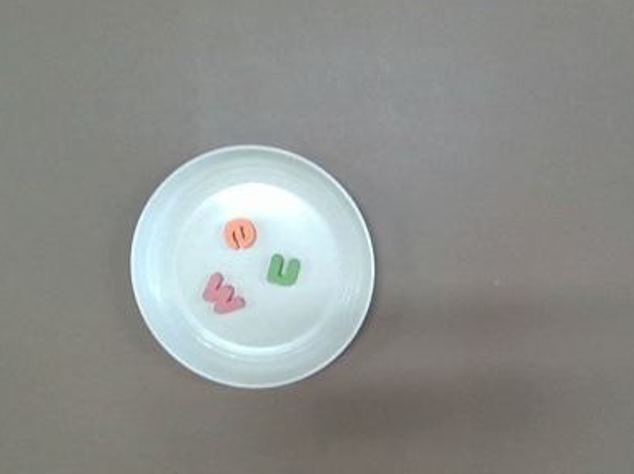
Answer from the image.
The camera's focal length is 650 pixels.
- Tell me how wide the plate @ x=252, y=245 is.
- approx. 19.7 centimeters
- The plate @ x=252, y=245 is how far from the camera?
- approx. 53.9 centimeters
